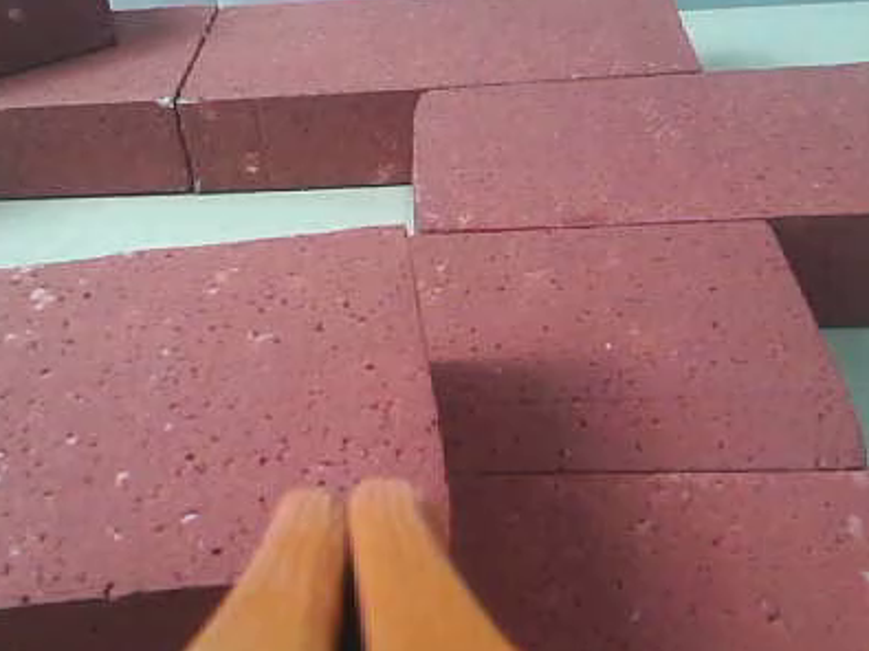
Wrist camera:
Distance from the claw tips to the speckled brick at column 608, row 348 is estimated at twenty-two centimetres.
